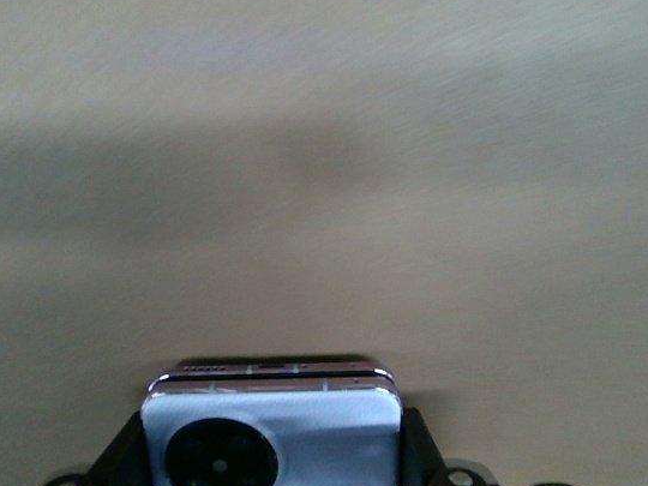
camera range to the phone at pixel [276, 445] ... 12.8 centimetres
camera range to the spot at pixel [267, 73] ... 12.2 centimetres
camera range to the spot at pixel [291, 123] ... 12.5 centimetres
